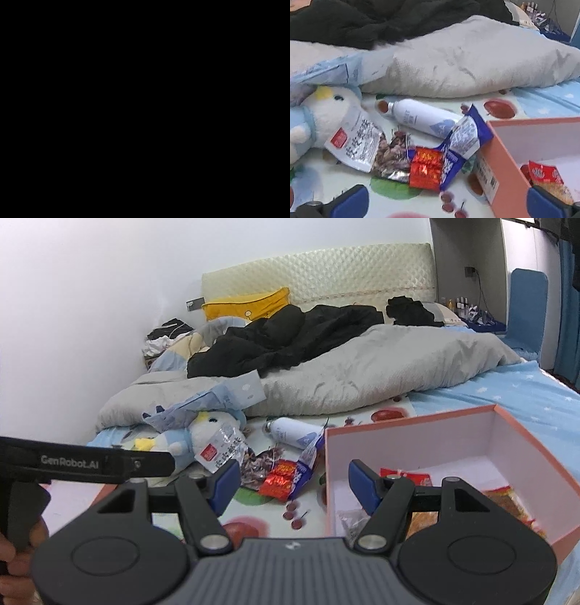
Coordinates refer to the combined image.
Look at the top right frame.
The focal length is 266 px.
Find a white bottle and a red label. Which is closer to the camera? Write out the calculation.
White bottle: pixel (421, 117), depth ≈ 54.0 cm
Red label: pixel (339, 138), depth ≈ 43.2 cm
Compare the depths: 43.2 < 54.0
Closer to the camera: red label
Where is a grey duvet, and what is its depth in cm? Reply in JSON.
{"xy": [467, 60], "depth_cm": 73.0}
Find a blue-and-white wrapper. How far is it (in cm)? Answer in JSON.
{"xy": [467, 138], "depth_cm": 44.9}
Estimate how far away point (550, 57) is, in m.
0.818
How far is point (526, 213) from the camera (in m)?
0.338
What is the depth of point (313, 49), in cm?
61.3
